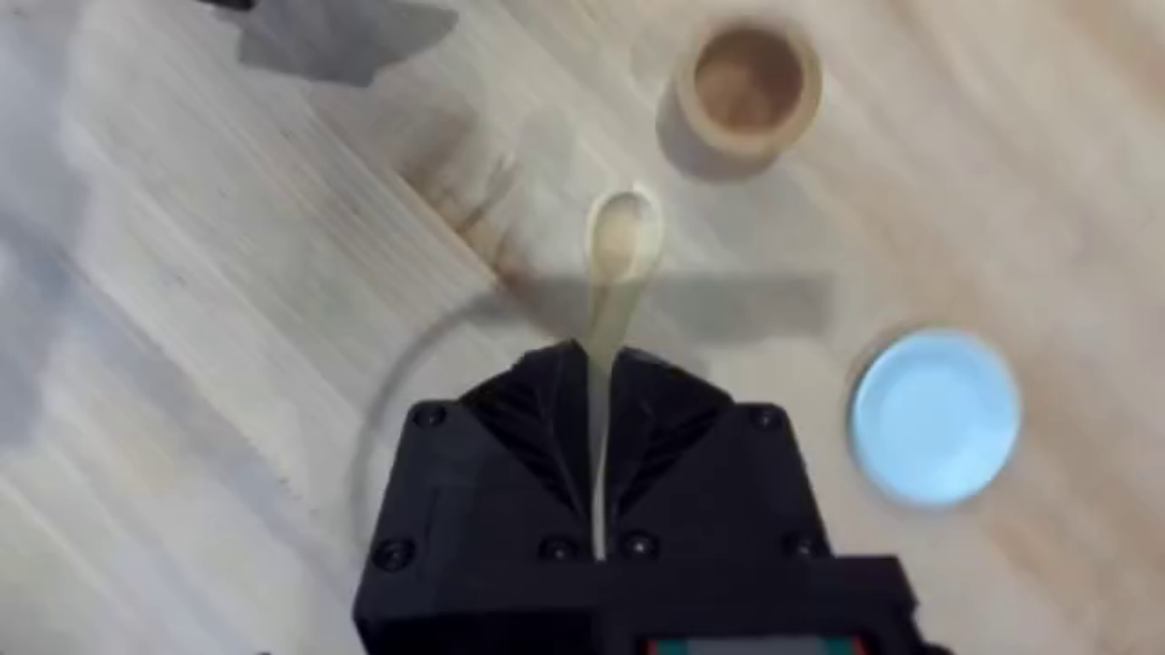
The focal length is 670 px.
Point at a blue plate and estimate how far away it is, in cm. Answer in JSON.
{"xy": [938, 417], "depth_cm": 32.1}
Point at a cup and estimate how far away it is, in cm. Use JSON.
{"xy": [747, 82], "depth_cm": 29.2}
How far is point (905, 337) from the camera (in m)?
0.32
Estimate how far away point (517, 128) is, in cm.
31.7
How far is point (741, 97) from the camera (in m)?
0.30
